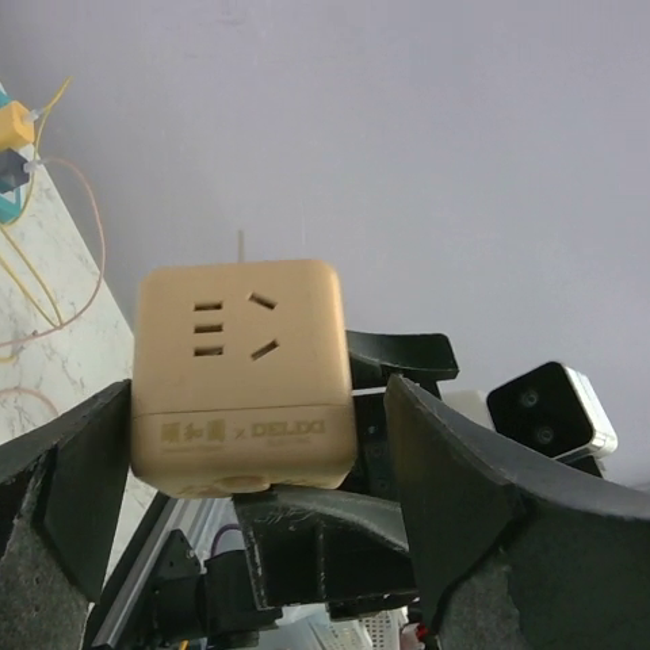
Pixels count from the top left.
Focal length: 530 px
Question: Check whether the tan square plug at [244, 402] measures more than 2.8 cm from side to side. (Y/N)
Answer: Y

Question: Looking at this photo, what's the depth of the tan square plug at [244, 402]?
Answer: about 126 mm

